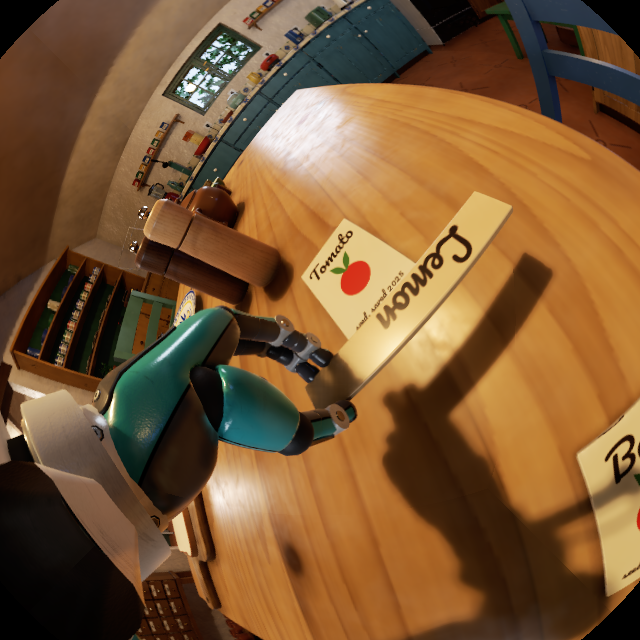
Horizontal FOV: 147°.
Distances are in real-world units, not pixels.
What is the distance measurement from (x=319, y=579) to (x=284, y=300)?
0.926 ft

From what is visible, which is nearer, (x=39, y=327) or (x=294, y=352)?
(x=294, y=352)

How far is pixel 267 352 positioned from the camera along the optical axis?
0.386 feet

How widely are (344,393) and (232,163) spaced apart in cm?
247.9

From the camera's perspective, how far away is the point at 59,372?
3.865 ft

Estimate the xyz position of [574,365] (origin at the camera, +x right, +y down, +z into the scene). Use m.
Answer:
(0.126, 0.023, 0.076)

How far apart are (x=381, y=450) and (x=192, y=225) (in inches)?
10.45

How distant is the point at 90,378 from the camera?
1.354m

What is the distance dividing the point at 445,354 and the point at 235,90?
3.031 m

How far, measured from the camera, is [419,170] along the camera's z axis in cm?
18.0

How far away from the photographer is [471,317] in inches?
4.97

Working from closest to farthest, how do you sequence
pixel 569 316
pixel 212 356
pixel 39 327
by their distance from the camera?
pixel 212 356 → pixel 569 316 → pixel 39 327

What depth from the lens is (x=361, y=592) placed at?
0.337 ft

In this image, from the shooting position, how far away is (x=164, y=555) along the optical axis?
0.025 metres

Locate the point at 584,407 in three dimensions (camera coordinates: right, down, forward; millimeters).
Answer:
(128, 42, 66)

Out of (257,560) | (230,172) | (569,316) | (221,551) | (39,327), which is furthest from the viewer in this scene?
(39,327)

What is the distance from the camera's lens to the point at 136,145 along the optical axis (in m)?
1.740

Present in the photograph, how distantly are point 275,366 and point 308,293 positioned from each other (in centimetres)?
8.1

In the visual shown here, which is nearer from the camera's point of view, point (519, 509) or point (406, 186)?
point (519, 509)

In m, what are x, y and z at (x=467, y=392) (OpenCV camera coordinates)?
(0.081, 0.040, 0.117)

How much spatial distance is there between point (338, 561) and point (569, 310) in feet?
0.748

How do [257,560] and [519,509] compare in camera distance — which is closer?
[519,509]

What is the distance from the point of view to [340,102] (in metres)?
0.350
